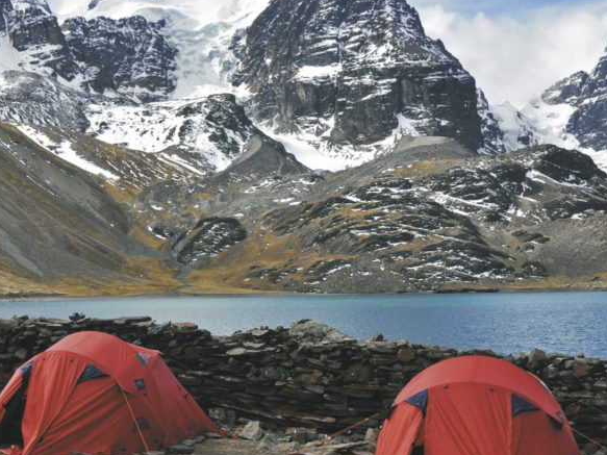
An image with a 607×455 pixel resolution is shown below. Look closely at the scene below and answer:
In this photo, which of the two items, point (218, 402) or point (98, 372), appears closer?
point (98, 372)

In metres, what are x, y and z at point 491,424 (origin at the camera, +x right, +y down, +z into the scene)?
(3.67, 3.85, 14.03)

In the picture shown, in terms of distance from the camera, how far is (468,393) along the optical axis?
47.5 ft

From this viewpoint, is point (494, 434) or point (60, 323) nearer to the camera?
point (494, 434)

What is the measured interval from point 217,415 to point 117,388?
14.3 ft

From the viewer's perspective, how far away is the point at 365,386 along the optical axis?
18.7m

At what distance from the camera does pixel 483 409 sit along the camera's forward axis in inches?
560

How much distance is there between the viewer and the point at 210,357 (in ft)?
67.9

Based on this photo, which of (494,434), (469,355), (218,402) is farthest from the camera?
(218,402)

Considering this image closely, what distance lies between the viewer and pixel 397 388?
18369 mm

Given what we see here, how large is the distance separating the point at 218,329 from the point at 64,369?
2284 inches

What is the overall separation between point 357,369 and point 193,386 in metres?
5.00

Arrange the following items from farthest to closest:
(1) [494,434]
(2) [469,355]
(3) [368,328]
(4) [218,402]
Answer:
(3) [368,328] → (4) [218,402] → (2) [469,355] → (1) [494,434]

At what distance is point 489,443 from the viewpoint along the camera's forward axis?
13792 mm

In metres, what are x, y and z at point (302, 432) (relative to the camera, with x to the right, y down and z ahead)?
(-0.03, 5.43, 18.89)

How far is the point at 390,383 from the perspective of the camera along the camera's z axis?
60.6ft

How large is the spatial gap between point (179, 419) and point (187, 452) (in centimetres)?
126

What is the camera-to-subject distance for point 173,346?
68.2 feet

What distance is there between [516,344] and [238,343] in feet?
144

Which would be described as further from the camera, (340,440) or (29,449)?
(340,440)

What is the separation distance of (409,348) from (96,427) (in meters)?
7.83

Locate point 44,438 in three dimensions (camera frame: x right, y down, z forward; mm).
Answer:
(-5668, 4630, 15562)

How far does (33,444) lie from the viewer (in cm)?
1537
